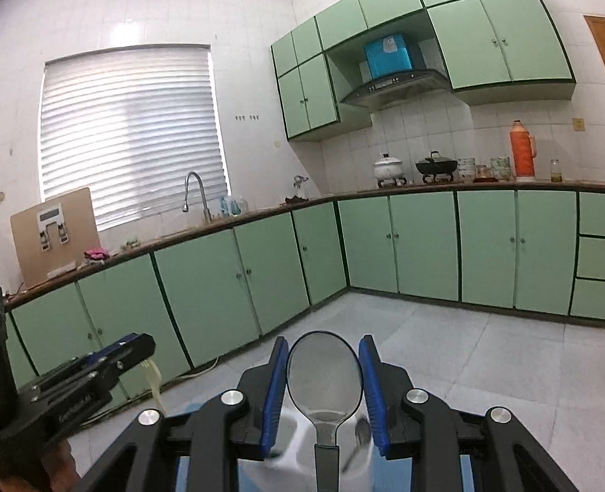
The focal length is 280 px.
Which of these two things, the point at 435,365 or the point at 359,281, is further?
the point at 359,281

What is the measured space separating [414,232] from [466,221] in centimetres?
36.5

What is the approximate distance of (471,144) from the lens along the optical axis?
5.581 ft

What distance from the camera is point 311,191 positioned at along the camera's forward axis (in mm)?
2680

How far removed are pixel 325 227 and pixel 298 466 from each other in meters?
1.92

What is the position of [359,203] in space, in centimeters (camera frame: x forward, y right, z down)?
(197.3, 40.5, -31.0)

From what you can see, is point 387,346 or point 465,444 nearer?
point 465,444

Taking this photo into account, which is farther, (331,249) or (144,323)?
(331,249)

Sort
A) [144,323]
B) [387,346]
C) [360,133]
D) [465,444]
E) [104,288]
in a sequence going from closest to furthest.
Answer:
[465,444] → [104,288] → [144,323] → [387,346] → [360,133]

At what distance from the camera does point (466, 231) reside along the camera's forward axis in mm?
1428

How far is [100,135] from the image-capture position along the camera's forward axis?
1456mm

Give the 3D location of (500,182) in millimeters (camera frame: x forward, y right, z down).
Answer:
(1212, 1038, -364)

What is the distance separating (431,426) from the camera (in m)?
0.06

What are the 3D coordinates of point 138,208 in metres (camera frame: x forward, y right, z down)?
(1.679, -1.120, -0.271)

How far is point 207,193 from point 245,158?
45.1 cm

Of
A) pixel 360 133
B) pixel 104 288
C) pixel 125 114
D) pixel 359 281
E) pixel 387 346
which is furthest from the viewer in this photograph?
pixel 360 133

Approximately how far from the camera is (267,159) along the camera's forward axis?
2.37 metres

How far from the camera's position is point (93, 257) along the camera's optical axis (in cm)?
110.4

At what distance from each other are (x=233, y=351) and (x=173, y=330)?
448mm

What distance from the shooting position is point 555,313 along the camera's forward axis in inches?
41.89

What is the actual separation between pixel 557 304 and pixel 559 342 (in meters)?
0.24

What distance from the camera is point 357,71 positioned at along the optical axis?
2153 millimetres

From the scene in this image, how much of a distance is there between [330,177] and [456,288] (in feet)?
5.68
